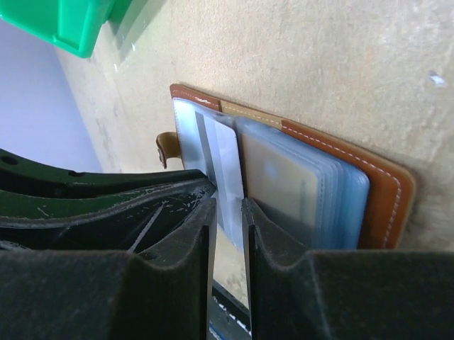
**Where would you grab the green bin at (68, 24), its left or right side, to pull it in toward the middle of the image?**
right

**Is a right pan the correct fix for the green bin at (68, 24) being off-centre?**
no

